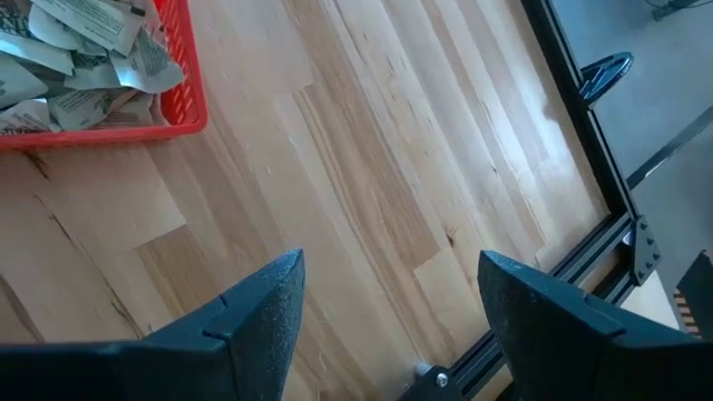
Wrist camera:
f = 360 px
depth from camera for pixel (442,346)
0.300 metres.
How far is pixel (680,204) away from pixel (289,260)?
2.743 metres.
Report the depth value at pixel (289,260).
0.098 metres.
How far away from the viewer does pixel (680,204) sit?
2.098 metres.
How far is pixel (684,23) from where the picture was taken?
2.384 metres.
What is the distance between the camera and pixel (488,211)?
0.340 metres.
Tell me if pixel (269,312) is nearer to the camera than 0.04 metres. Reply YES or NO.
NO.
